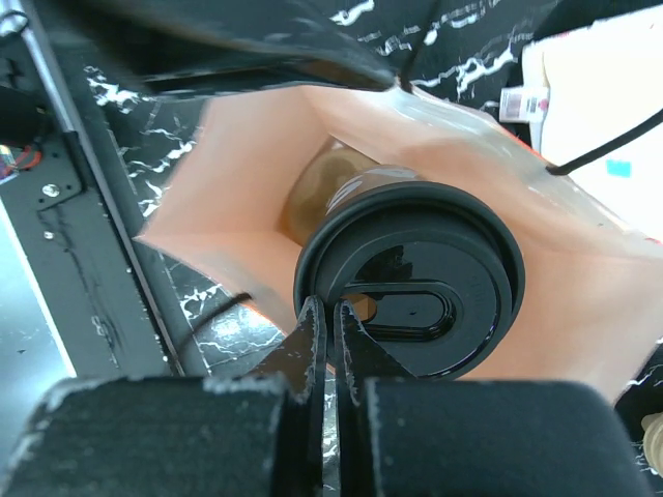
What distance is pixel (602, 352) from the camera at in mm? Leave out the unit. -> 186
the depth at pixel (229, 374) in mm? Leave out the unit. -> 473
How far is pixel (146, 30) from where the picture was taken in mm? Leave out the unit. -> 100
What distance separates pixel (225, 140) from the camera in mm? Leave out the unit. -> 207
Can you tell if pixel (153, 140) is more than 930 millimeters away from the camera? -> No
What's the camera depth reading for pixel (224, 344) in mm? Leave out the unit. -> 471
